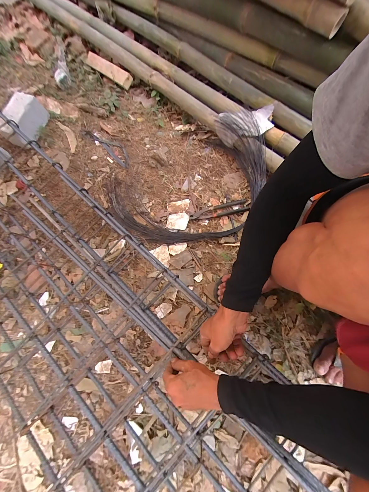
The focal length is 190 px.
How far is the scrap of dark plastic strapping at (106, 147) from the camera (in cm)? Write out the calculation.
Endpoints: (84, 130), (128, 167)
Physical span: about 25.0 cm
Span in pixels = sqrt((128 - 84)^2 + (167 - 130)^2) = 57 px
Depth = focal length * physical span / span in pixels = 190 * 25.0 / 57 = 83.3 cm
